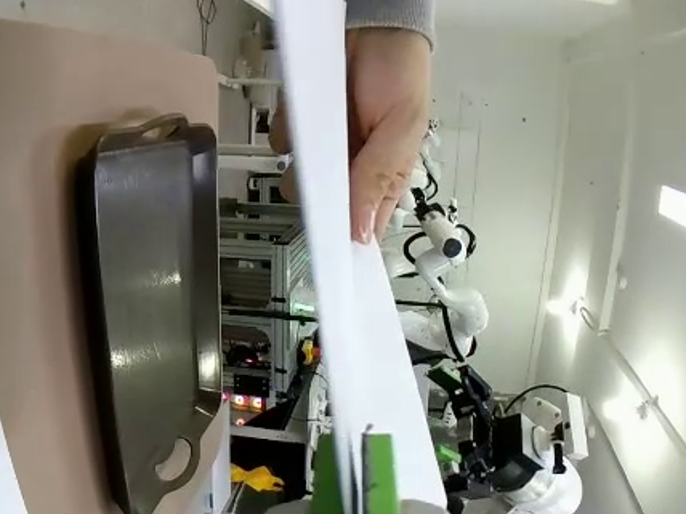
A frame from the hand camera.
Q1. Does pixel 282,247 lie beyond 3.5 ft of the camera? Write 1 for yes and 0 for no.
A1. 1

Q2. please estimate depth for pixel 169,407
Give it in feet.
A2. The depth is 2.1 ft.

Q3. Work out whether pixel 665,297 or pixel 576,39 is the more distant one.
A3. I'd go with pixel 576,39.

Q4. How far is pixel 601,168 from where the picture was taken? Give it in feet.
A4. 13.7 ft from the camera.

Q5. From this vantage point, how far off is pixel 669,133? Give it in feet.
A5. Roughly 9.9 ft.

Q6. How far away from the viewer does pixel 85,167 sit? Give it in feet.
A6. About 1.4 ft.

